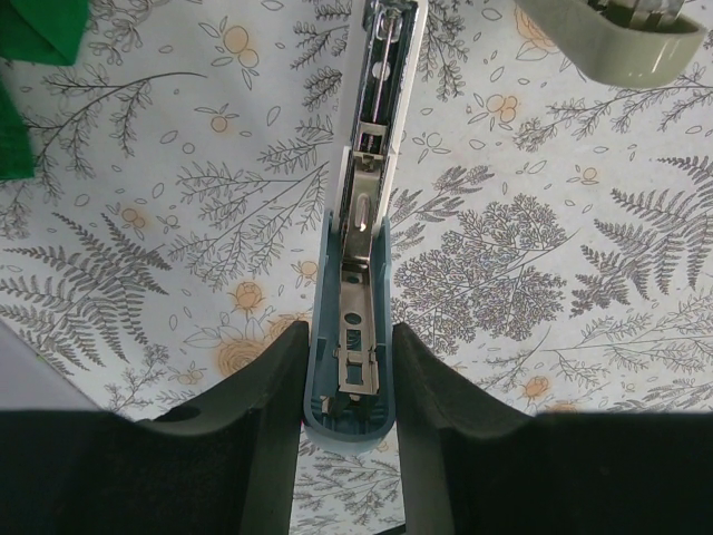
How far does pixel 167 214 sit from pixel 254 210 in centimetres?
5.1

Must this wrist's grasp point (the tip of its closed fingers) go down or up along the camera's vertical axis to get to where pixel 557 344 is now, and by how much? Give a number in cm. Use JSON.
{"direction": "down", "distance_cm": 3.2}

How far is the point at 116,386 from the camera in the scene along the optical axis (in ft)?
1.031

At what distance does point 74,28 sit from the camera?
0.203 metres

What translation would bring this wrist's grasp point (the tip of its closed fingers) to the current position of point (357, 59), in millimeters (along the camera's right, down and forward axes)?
(3, -99, 12)

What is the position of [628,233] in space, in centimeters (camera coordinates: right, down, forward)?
(16.8, -2.5, 26.8)

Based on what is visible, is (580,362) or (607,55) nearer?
(607,55)

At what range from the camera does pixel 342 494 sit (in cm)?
37.6

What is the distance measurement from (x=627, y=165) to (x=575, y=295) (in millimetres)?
88

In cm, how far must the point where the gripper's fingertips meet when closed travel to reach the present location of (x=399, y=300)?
13.9

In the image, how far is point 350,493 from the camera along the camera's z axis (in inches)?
14.79

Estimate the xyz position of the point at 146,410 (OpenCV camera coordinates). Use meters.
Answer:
(-0.161, 0.104, 0.326)

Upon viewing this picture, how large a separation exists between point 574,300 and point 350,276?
0.194m

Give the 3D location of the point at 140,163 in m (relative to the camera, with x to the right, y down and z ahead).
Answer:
(-0.121, -0.061, 0.239)

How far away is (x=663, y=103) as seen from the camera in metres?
0.232

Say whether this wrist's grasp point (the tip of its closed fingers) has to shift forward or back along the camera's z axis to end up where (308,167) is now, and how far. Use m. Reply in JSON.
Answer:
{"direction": "forward", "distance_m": 0.094}

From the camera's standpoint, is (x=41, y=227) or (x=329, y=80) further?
(x=41, y=227)

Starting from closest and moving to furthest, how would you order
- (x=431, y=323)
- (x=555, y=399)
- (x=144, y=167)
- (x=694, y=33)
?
(x=694, y=33) → (x=144, y=167) → (x=431, y=323) → (x=555, y=399)

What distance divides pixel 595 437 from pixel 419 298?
25.3 centimetres

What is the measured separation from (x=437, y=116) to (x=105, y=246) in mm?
211

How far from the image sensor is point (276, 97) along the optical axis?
0.226m

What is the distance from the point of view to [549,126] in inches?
9.30

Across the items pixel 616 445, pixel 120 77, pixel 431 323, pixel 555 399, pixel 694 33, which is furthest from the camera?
pixel 555 399

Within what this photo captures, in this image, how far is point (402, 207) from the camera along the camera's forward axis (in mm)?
256

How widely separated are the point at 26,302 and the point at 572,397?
0.391 meters

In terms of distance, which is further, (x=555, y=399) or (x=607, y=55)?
(x=555, y=399)

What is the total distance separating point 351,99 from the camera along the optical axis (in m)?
0.164
